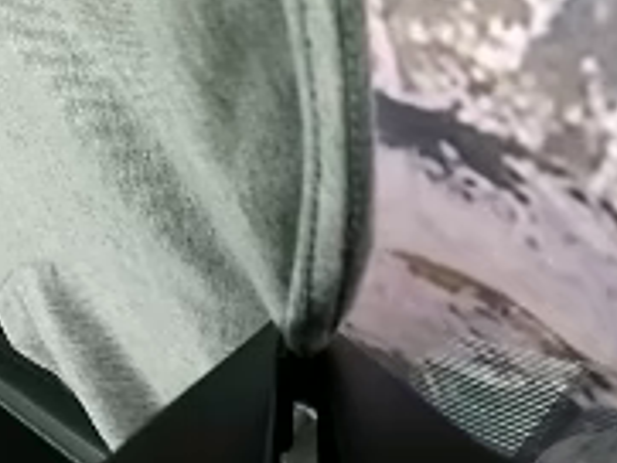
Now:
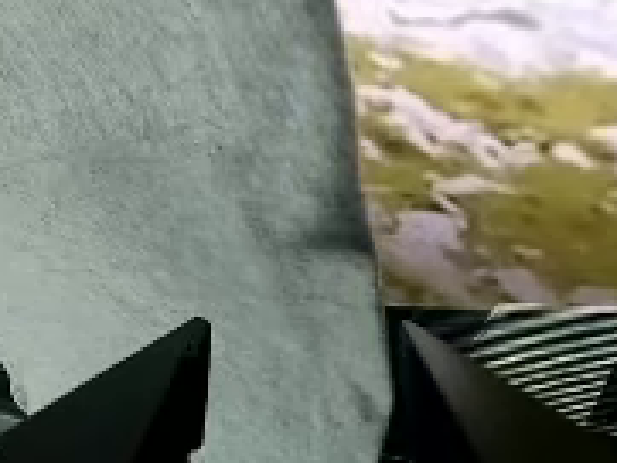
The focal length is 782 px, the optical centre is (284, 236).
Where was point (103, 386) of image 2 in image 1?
on the gripper
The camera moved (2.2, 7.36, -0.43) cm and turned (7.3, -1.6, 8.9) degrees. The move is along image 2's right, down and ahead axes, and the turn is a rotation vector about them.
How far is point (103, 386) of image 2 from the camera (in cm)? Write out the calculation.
In image 1: it moves with the camera, so can't triangulate
Depth by eye ≈ 12.6 cm
